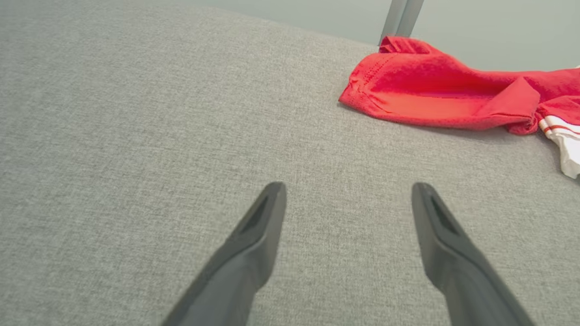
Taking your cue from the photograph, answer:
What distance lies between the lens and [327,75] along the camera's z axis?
306 millimetres

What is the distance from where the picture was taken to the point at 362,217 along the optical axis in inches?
7.31

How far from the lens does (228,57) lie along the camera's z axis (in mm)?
302

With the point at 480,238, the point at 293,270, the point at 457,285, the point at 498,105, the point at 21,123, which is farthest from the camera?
the point at 498,105

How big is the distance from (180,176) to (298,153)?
0.243 ft

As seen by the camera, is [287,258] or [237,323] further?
[287,258]

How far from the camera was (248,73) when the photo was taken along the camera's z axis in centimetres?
28.5

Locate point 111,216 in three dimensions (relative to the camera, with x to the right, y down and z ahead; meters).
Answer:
(-0.089, 0.027, 0.172)

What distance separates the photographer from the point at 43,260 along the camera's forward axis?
0.155m

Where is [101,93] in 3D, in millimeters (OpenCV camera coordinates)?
(-129, -48, 239)

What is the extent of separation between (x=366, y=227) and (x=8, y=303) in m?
0.168

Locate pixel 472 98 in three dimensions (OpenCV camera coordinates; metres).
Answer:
(0.182, -0.065, 0.296)

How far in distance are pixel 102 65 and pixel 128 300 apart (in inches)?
7.69

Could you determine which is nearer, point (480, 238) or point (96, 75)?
point (480, 238)

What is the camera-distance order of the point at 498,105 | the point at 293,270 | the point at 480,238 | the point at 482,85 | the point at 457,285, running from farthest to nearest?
the point at 482,85 → the point at 498,105 → the point at 480,238 → the point at 293,270 → the point at 457,285

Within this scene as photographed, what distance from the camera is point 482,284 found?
6.2 cm

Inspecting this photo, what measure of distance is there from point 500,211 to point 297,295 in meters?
0.152

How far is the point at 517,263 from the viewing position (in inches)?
6.79

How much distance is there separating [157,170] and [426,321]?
16.9 centimetres

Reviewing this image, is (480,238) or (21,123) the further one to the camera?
(21,123)

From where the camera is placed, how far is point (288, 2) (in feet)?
2.289

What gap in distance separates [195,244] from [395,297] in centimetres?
10.5

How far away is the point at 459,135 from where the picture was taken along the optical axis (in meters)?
0.258
